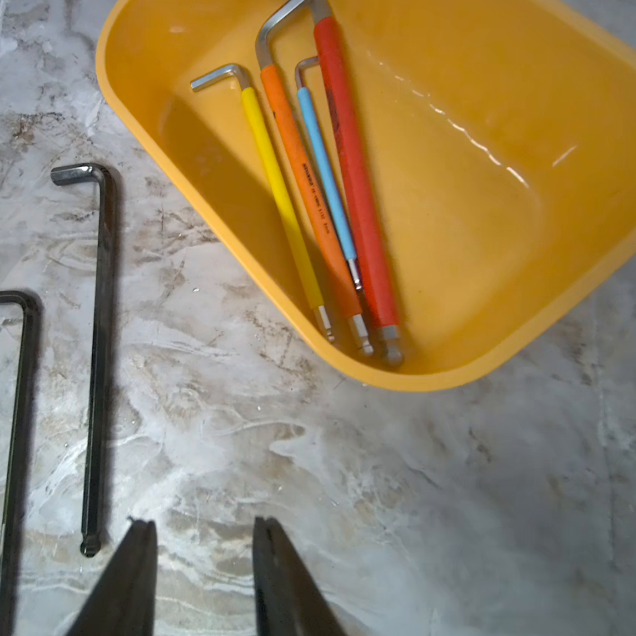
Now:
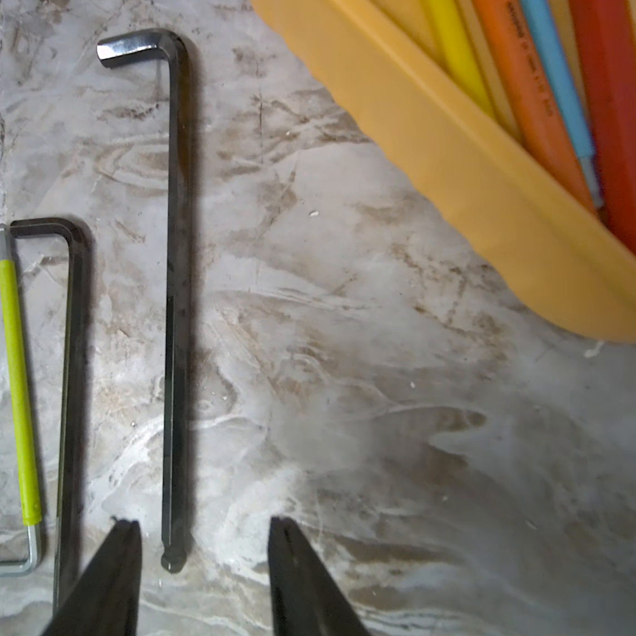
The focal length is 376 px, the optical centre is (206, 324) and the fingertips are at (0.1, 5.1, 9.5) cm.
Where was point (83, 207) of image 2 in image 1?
[36, 283]
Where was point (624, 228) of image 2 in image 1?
[370, 303]
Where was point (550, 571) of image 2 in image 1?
[346, 536]
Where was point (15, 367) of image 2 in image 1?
out of view
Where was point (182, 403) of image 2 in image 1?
[101, 426]
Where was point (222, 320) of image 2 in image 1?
[133, 365]
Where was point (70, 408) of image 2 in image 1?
[18, 433]
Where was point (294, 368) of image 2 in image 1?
[181, 398]
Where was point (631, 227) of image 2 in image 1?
[373, 302]
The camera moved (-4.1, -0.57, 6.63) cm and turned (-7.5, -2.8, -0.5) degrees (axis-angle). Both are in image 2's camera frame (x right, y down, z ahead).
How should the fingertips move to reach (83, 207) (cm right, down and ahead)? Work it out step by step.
Match in image 1: (36, 283)
Lens distortion: small
Corrected for the turn = (36, 283) rotated by (7.5, 2.8, 0.5) degrees = (55, 232)
Disparity in x = 55 - 83 = -28 px
Pixels from centre = 55 - 206 = -151 px
Depth = (focal length * move right - pixels from centre * move ahead) / disparity = (376 * (-4.1) - (-151) * 6.63) / (-28) = (-1541.6 - (-1001.13)) / (-28) = -540.47 / (-28) = 19.3 cm
Right of the camera: about -6.3 cm
Down from the camera: about -5.6 cm
Offset = (right, down, depth) - fingertips = (-6.3, -5.6, 19.3) - (0.1, 5.1, 9.5) = (-6.4, -10.7, 9.8) cm
Would closing now pinch that exact spot? no
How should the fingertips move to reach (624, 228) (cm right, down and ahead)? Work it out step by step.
Match in image 1: (370, 303)
Lens distortion: small
Corrected for the turn = (370, 303) rotated by (7.5, 2.8, 0.5) degrees = (396, 253)
Disparity in x = 396 - 624 = -228 px
Pixels from centre = 396 - 206 = 190 px
Depth = (focal length * move right - pixels from centre * move ahead) / disparity = (376 * (-4.1) - 190 * 6.63) / (-228) = (-1541.6 - 1259.7) / (-228) = -2801.3 / (-228) = 12.3 cm
Right of the camera: about 13.7 cm
Down from the camera: about -2.9 cm
Offset = (right, down, depth) - fingertips = (13.7, -2.9, 12.3) - (0.1, 5.1, 9.5) = (13.6, -8.0, 2.8) cm
Would closing now pinch that exact spot? no
